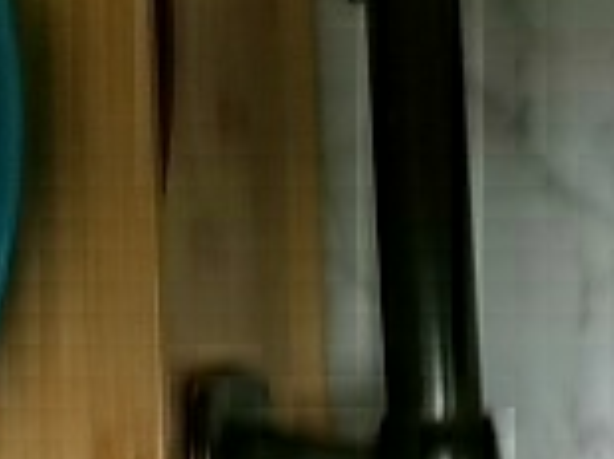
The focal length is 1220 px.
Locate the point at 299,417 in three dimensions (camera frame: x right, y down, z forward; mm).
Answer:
(-2, 51, 331)

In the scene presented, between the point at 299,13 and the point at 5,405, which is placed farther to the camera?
the point at 299,13

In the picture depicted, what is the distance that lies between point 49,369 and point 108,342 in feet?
0.04

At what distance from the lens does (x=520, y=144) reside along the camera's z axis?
35.2 centimetres

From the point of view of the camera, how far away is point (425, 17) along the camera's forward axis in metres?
0.27

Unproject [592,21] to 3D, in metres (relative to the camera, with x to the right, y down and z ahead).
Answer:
(0.083, -0.060, 0.349)

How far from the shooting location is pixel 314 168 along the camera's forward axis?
35.7cm

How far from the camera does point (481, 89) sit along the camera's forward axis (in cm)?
35.7

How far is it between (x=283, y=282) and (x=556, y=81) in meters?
0.10

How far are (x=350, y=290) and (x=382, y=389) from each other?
1.20 inches

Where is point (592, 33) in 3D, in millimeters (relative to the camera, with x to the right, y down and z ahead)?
(83, -57, 349)

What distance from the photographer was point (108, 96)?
0.24 m

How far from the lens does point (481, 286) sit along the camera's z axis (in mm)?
352

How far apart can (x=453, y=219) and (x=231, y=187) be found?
60mm

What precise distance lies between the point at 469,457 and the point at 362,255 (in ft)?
0.36

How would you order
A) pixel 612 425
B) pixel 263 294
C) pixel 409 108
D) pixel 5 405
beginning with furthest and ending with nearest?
pixel 612 425, pixel 263 294, pixel 409 108, pixel 5 405

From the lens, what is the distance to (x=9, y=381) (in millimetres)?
241

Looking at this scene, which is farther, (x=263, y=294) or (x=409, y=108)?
(x=263, y=294)

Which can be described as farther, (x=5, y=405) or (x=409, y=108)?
(x=409, y=108)

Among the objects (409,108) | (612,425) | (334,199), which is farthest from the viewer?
(334,199)

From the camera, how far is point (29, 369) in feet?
0.79

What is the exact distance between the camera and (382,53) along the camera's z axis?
27.2 centimetres

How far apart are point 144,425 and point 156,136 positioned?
55mm
